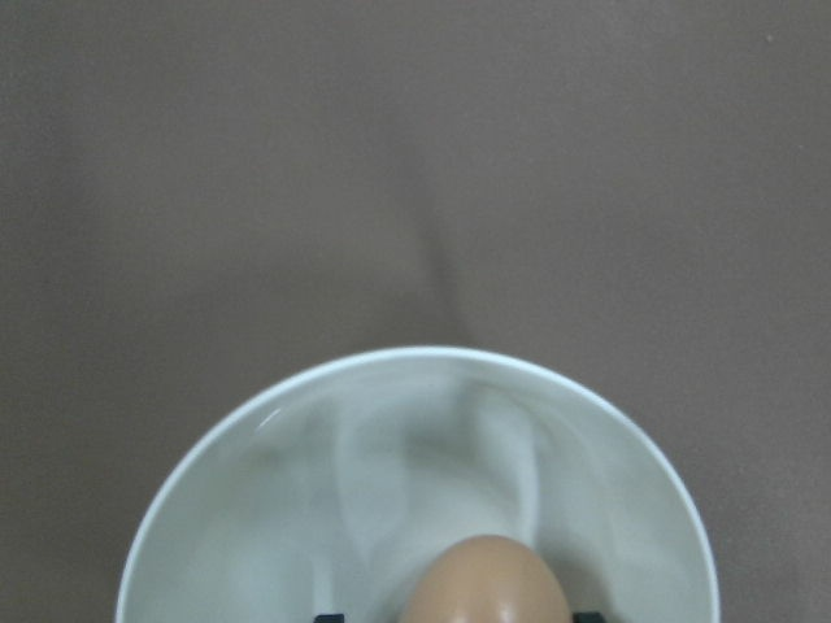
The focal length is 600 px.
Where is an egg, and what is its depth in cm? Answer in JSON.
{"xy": [488, 578], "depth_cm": 14.5}
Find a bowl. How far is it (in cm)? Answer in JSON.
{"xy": [313, 506], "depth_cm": 16.2}
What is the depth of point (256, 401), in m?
0.166
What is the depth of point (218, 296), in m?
0.167
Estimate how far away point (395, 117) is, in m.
0.167
